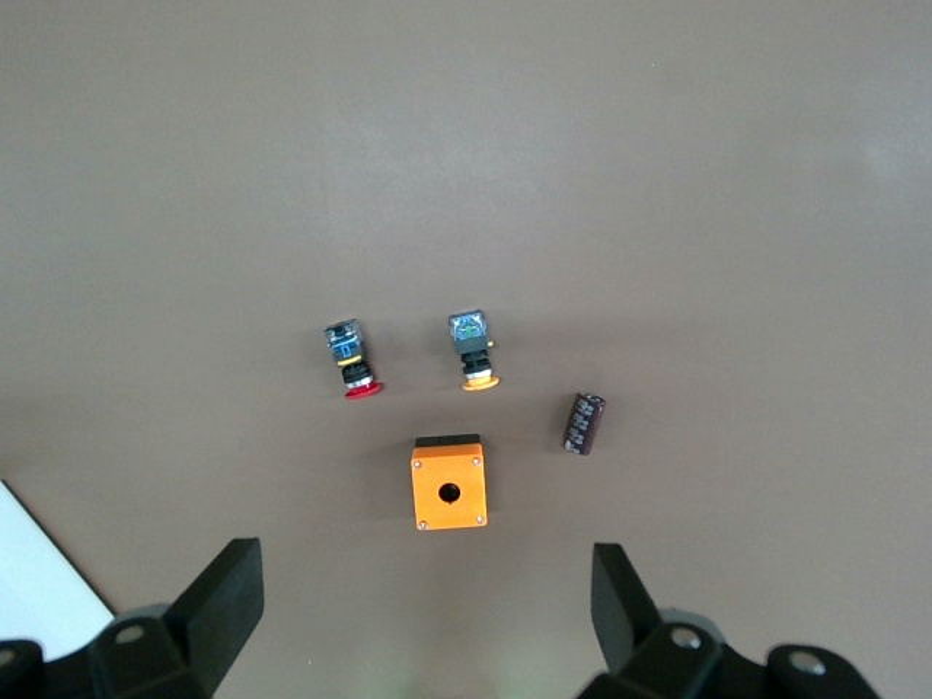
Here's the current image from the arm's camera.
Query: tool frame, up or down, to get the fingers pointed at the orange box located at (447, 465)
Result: down
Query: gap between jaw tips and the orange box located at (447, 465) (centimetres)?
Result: 40.0
